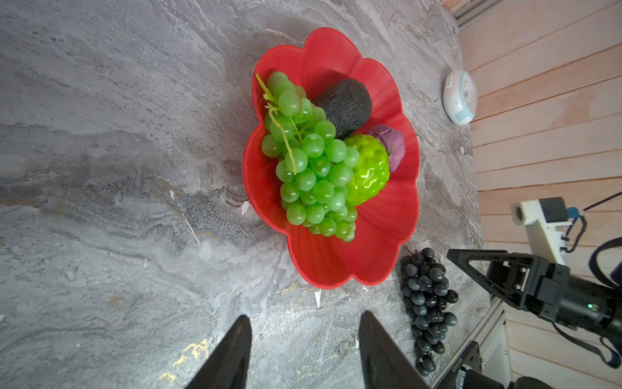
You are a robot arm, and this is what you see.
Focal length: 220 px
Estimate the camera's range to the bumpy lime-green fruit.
214 millimeters
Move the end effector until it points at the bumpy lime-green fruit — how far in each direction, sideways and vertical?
right: 64 millimeters, then up: 9 millimeters
